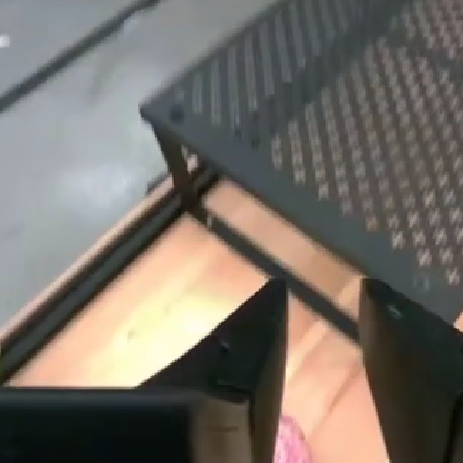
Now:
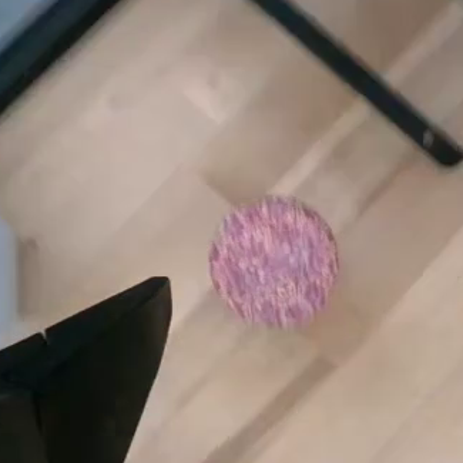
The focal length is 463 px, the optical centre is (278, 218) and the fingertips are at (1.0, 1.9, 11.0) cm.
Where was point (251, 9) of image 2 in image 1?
[235, 256]
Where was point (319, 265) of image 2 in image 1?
out of view
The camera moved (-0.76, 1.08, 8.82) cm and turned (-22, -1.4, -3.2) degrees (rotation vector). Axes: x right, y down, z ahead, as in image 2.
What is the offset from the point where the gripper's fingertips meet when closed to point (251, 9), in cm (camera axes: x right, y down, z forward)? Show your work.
Same point in image 1: (235, 256)
Lens distortion: small
Corrected for the turn = (235, 256) rotated by (22, 1.4, 3.2) degrees = (248, 72)
Parallax in y = 72 - 9 = 63 px
Pixels from centre = 72 - 218 = -146 px
Depth = (focal length * move down - pixels from centre * move ahead) / parallax = (463 * 1.08 - (-146) * 8.82) / 63 = (500.04 - (-1287.72)) / 63 = 1787.76 / 63 = 28.4 cm
Right of the camera = (x - centre x) * depth / focal length = (251 - 278) * 28.4 / 463 = -1.7 cm
Down from the camera = (y - centre y) * depth / focal length = (9 - 218) * 28.4 / 463 = -12.8 cm
From the fingertips = (right, down, depth) - fingertips = (-1.7, -12.8, 28.4) - (1.0, 1.9, 11.0) = (-2.7, -14.7, 17.4) cm
Between the fingers? no
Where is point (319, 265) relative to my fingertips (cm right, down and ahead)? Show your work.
Same point in image 1: out of view, so can't triangulate
Depth ~ 21.7 cm
Right of the camera = (x - centre x) * depth / focal length = (319 - 278) * 21.7 / 463 = 1.9 cm
Down from the camera = (y - centre y) * depth / focal length = (265 - 218) * 21.7 / 463 = 2.2 cm
From the fingertips = (right, down, depth) - fingertips = (1.9, 2.2, 21.7) - (1.0, 1.9, 11.0) = (0.9, 0.3, 10.7) cm
Between the fingers? no
